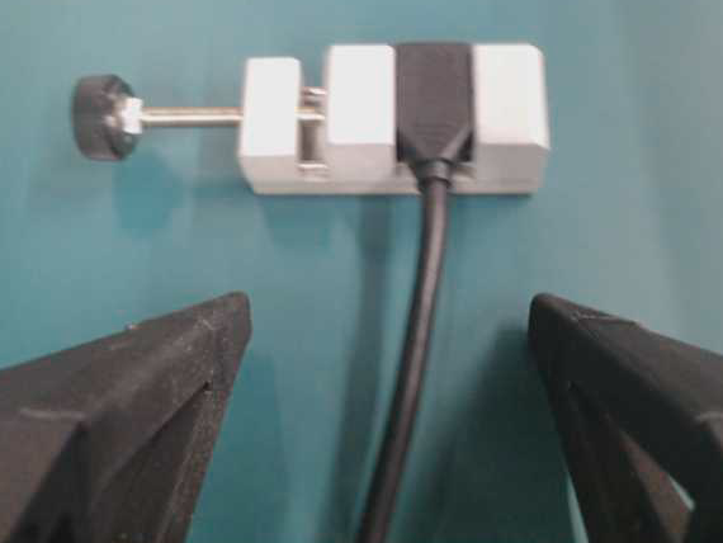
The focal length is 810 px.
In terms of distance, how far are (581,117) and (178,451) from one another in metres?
0.124

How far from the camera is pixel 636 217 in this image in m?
0.185

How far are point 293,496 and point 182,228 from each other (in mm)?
68

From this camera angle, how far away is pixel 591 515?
5.19 inches

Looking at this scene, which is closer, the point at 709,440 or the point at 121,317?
the point at 709,440

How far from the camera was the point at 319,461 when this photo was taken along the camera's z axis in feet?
0.554

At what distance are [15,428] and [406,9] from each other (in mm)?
157

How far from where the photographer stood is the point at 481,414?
0.170 meters

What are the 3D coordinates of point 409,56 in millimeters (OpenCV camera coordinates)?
(10, -47, 176)

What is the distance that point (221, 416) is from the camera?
15.0cm

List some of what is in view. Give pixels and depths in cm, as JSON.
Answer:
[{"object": "black connector", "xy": [435, 98], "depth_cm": 17.2}]

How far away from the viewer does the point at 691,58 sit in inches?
7.86

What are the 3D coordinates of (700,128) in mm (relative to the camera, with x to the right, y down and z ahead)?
(81, -34, 192)

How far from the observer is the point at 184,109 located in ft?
0.607

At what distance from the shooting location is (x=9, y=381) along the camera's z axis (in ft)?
0.334

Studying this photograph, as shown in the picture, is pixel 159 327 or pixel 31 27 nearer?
pixel 159 327

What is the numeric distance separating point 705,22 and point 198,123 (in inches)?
5.10

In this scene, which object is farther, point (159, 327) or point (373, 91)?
point (373, 91)
